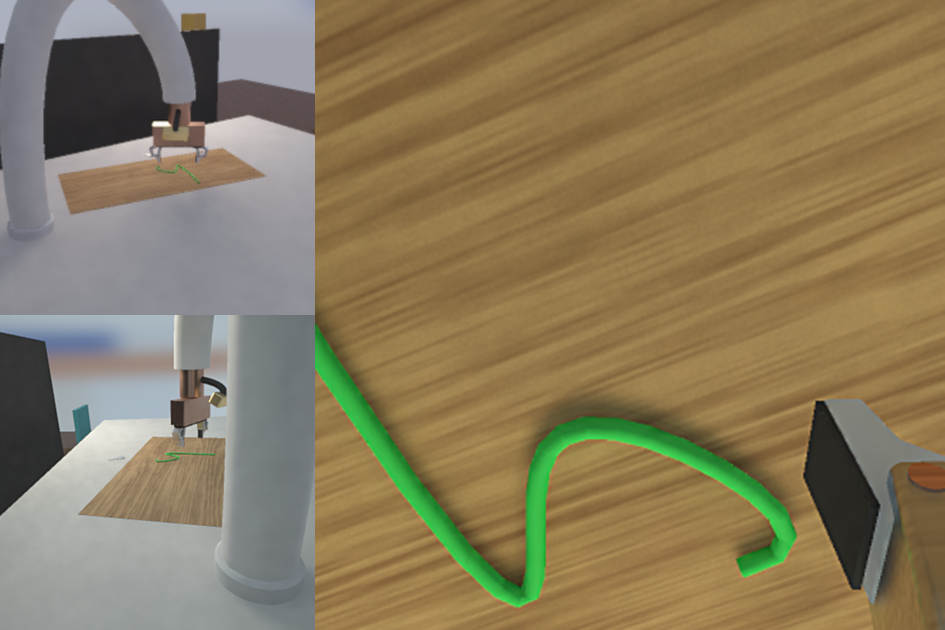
**Question:** Please compute the straight-line distance between pixel column 922, row 263 and pixel column 361, row 328. In metres, please.
**Answer:** 0.105 meters.

**Question:** For this photo, is pixel column 543, row 4 or pixel column 721, row 253 closer to the camera?
**Answer:** Pixel column 543, row 4.

**Question:** which of pixel column 802, row 182 and pixel column 349, row 527 does the camera see from farther away
**Answer:** Pixel column 349, row 527.

**Question:** Estimate the true distance between pixel column 935, row 345 and pixel column 349, row 527. In metres, please.
**Answer:** 0.126 meters.

**Question:** Range to pixel column 935, row 345? In metres, please.
**Answer:** 0.157 meters.

**Question:** Give the 3D distance separating pixel column 721, row 253 and pixel column 543, row 4. In metres, please.
**Answer:** 0.053 meters.

